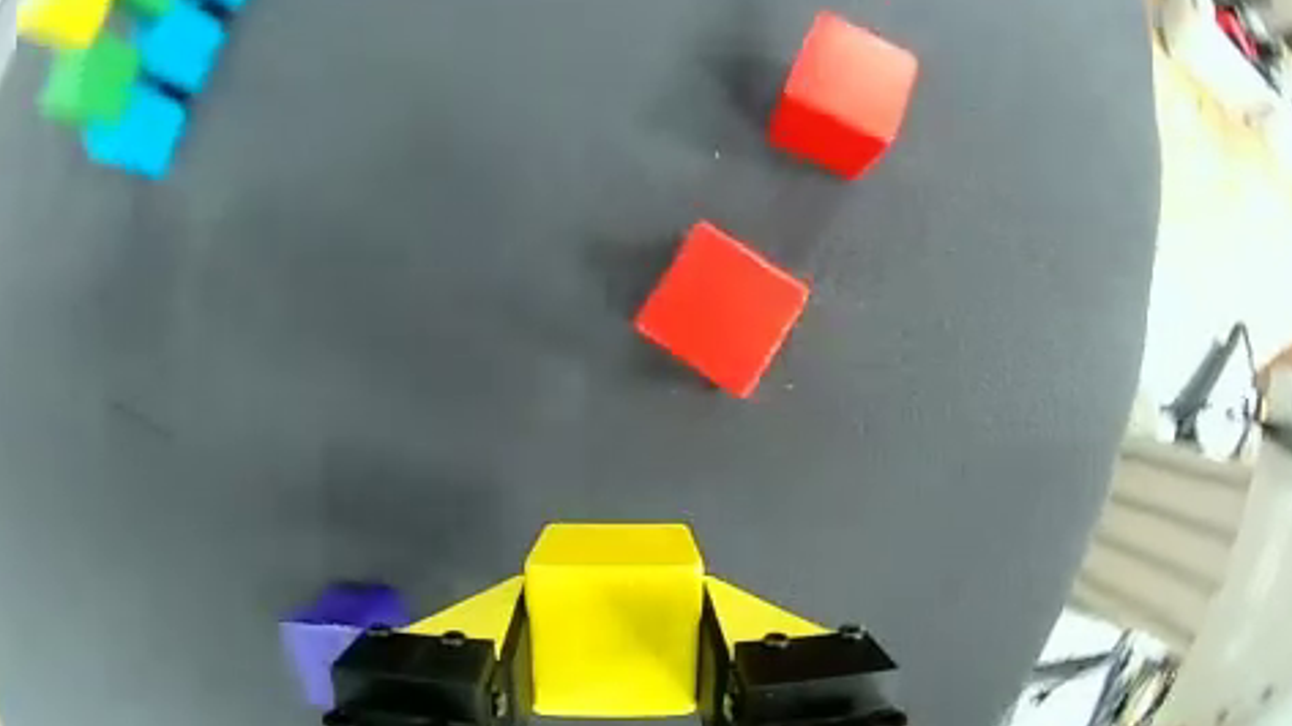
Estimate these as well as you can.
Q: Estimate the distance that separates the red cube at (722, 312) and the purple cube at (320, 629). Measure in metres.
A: 0.141
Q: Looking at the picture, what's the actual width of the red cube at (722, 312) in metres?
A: 0.030
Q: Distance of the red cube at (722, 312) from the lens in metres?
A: 0.126
